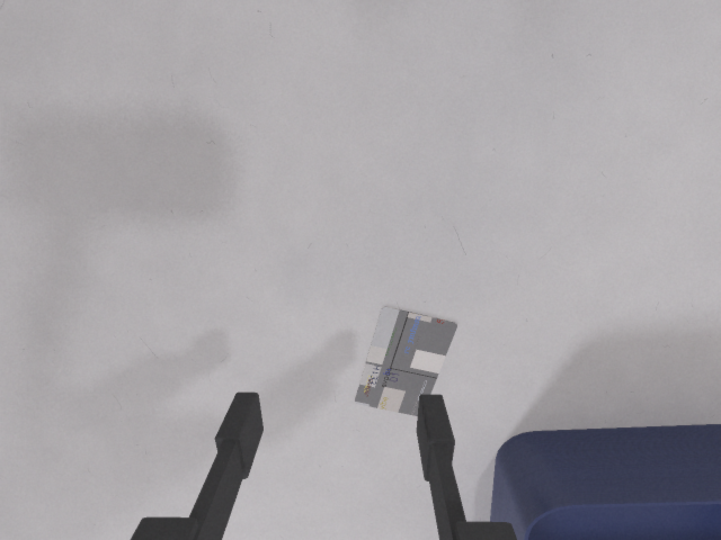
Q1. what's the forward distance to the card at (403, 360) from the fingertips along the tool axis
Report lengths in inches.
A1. 3.8 inches.

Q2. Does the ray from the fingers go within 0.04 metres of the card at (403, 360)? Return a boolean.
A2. False

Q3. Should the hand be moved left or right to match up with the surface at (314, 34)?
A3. Left.

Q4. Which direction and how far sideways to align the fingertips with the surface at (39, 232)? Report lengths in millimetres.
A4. Left 197 millimetres.

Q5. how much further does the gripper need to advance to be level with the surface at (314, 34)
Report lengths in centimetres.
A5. 10.3 centimetres.

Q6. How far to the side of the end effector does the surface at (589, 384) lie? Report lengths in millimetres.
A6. Right 175 millimetres.

